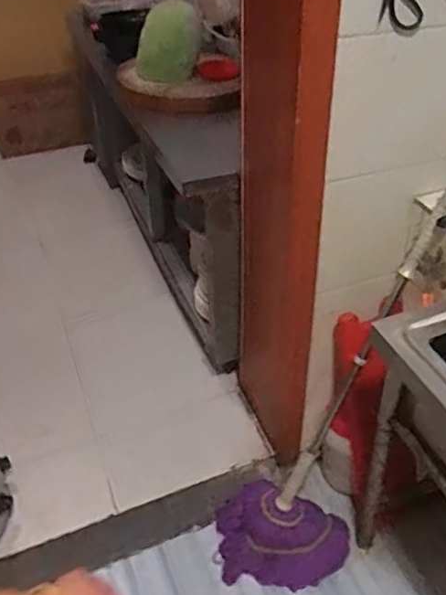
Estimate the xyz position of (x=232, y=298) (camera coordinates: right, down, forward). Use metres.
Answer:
(0.031, 0.001, 1.941)

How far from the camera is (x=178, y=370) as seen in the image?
2.075 meters

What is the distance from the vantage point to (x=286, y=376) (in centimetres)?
194.5

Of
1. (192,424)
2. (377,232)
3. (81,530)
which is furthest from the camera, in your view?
(192,424)

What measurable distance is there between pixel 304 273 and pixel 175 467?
0.807 meters

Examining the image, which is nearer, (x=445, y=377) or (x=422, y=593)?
(x=445, y=377)

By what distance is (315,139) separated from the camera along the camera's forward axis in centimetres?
128.5

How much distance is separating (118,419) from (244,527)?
2.120 feet

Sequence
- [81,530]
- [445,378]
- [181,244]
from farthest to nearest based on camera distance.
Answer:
[181,244] → [81,530] → [445,378]

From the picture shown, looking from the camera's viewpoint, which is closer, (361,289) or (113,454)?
(361,289)

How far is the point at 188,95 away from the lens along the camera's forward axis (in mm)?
2202

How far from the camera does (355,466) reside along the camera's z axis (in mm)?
1635

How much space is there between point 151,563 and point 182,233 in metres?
1.193

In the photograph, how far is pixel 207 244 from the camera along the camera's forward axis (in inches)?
82.92

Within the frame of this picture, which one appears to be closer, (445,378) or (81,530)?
(445,378)

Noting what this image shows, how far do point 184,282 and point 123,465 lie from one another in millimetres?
700

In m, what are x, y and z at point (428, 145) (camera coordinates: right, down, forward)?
(0.465, -0.343, 1.334)

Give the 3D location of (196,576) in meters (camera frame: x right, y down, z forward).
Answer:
(-0.064, 0.701, 1.589)

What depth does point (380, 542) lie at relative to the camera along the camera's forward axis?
5.237ft

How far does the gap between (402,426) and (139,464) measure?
1.070m

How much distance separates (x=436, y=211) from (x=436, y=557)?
0.858 metres

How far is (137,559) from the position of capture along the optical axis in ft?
5.291

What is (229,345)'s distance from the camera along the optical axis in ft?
6.511
